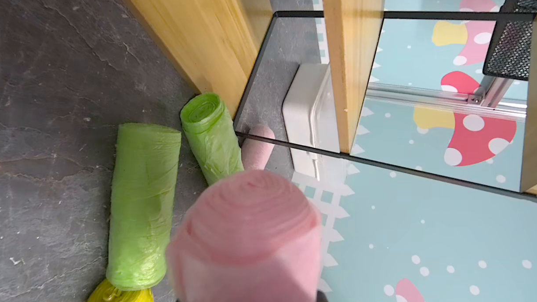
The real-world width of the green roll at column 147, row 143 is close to five centimetres.
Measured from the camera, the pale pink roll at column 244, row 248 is seven centimetres away.
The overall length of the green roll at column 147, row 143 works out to fourteen centimetres.
